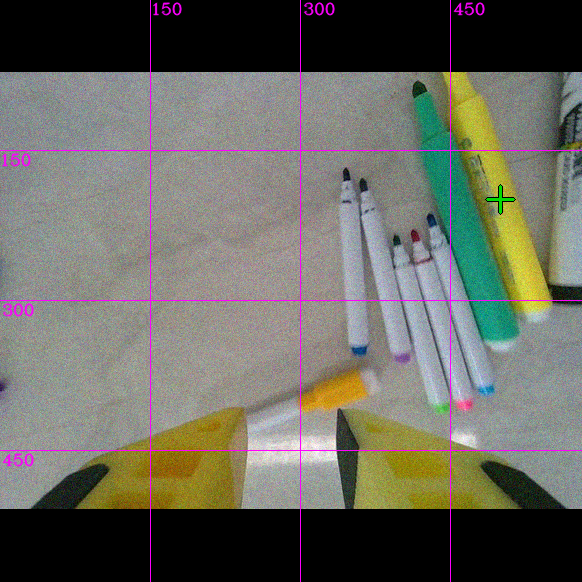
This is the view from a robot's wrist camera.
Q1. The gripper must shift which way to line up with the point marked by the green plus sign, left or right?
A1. right

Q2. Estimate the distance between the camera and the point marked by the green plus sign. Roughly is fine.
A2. 15 cm

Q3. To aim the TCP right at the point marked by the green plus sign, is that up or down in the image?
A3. up

